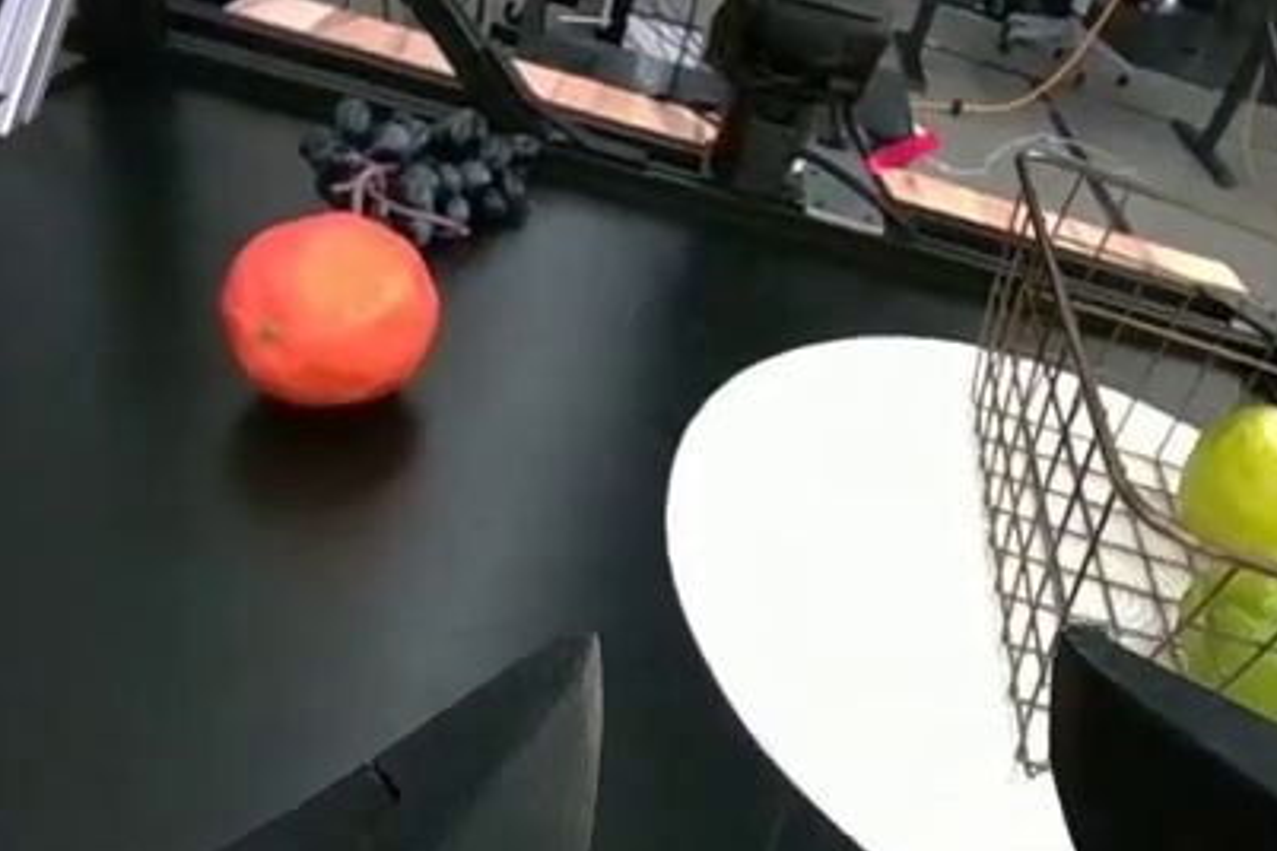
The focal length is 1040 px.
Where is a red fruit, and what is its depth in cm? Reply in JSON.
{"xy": [328, 296], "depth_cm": 35.6}
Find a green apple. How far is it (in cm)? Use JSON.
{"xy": [1275, 474], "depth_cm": 43.6}
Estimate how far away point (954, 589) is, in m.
0.410
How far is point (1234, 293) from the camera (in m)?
0.714
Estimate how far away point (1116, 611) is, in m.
0.430
